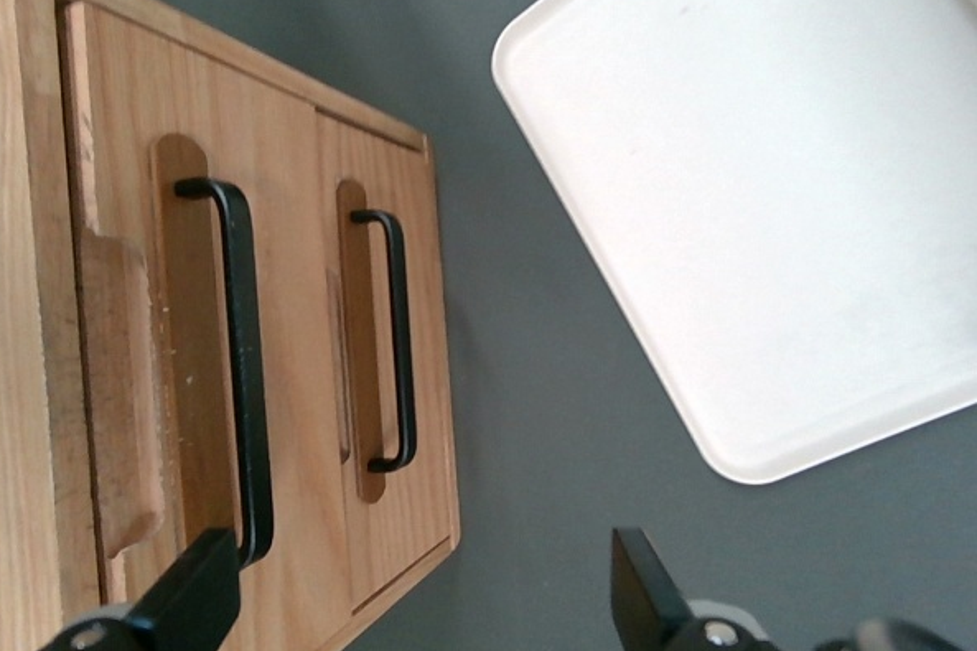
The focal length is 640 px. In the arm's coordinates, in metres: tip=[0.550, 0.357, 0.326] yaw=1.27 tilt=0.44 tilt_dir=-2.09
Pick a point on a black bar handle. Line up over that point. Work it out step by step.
Black bar handle: pixel (363, 215)
Where the gripper would land: (640, 374)
Offset right in the image ≈ -0.150 m
Offset up in the image ≈ 0.114 m
Image right, in the arm's axes = (cos(yaw), sin(yaw)) = (cos(1.27), sin(1.27)) = (0.296, 0.955)
Image up, in the arm's axes = (-sin(yaw), cos(yaw)) = (-0.955, 0.296)
Move = offset right × image right + offset up × image up = -0.150 × (0.296, 0.955) + 0.114 × (-0.955, 0.296) = (-0.153, -0.110) m
New position = tip + move = (0.550, 0.357) + (-0.153, -0.110) = (0.397, 0.247) m
Length of the move = √((-0.153)² + (-0.110)²) = 0.188 m
Lined up already (within 0.02 m)? 0.188 ≥ 0.02, so no
